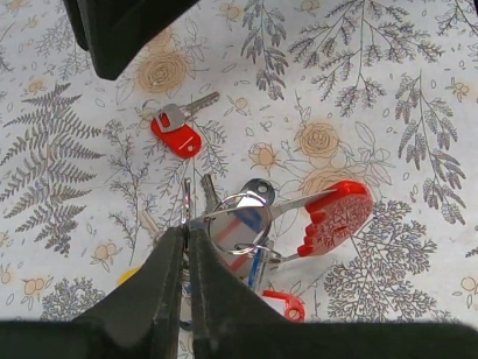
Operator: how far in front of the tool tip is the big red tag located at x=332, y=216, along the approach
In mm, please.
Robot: Depth-wise, along the approach, the big red tag located at x=332, y=216 lies in front of the fingers by 24 mm.
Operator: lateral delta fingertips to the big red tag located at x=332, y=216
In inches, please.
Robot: The TCP must translate sideways to align with the big red tag located at x=332, y=216, by 2.3 in right.
